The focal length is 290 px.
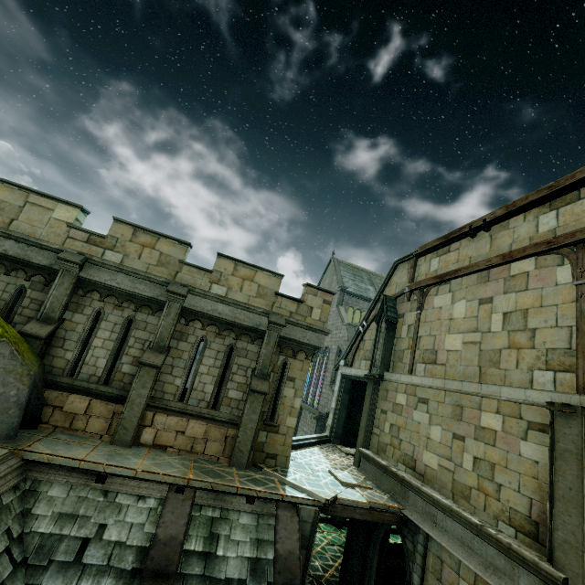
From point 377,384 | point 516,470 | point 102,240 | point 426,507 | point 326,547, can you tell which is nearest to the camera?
point 516,470

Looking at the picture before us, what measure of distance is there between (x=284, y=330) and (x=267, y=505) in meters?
5.23

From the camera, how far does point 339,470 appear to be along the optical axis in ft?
37.7

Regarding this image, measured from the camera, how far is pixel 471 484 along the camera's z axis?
26.0ft

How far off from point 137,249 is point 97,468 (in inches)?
251

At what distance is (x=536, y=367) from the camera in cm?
759

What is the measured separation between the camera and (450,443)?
29.2 ft

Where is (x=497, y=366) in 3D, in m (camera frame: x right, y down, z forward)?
(6.02, 2.18, 8.58)

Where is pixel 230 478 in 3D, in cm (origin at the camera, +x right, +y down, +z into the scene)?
(-174, 524, 824)

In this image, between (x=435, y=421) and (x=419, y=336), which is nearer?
(x=435, y=421)

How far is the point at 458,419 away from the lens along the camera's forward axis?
29.2ft

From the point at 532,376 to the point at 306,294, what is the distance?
7081 mm

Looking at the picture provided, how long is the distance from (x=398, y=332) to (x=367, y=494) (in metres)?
6.77

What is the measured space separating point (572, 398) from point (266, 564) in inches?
318

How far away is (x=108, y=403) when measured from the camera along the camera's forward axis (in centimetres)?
880

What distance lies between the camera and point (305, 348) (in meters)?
11.0

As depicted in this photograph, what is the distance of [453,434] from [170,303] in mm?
9839

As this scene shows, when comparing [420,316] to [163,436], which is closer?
[163,436]

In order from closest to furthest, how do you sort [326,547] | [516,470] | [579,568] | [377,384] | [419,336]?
1. [579,568]
2. [516,470]
3. [419,336]
4. [377,384]
5. [326,547]

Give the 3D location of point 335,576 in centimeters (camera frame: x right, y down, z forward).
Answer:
(184, 1205, 1242)

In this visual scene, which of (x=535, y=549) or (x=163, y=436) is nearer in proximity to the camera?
(x=535, y=549)

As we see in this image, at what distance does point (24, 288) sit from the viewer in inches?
351

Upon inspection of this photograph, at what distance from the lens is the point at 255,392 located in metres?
9.71
